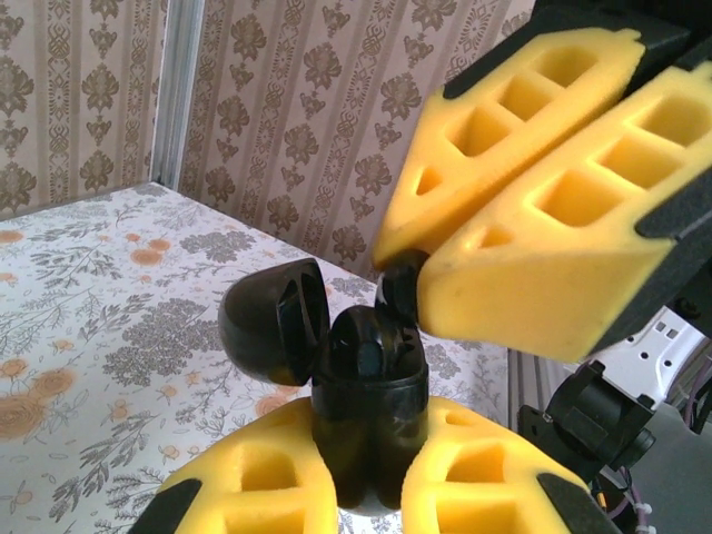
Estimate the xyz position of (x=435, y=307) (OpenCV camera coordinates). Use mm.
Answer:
(14, 7, 78)

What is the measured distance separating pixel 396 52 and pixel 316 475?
70.8 cm

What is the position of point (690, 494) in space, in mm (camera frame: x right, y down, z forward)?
(416, 286, 542)

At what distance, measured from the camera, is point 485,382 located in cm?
60.6

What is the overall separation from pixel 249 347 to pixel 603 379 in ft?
1.403

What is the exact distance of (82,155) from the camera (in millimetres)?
687

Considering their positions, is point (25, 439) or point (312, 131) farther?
point (312, 131)

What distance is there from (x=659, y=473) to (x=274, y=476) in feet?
2.218

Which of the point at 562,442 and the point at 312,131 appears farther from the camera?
the point at 312,131

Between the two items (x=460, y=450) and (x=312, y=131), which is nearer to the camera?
(x=460, y=450)

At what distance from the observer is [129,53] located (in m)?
0.687

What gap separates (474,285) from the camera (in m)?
0.073

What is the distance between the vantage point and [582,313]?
74 mm

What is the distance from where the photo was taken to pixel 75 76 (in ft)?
2.030

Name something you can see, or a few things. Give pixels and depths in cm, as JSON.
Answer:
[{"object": "black charging case", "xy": [369, 384], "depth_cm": 6.6}, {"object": "black earbud", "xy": [401, 292], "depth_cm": 8.0}]

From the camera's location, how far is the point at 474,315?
7.9 cm

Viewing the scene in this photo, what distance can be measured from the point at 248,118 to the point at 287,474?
2.621 ft

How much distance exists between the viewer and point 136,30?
67.9 centimetres
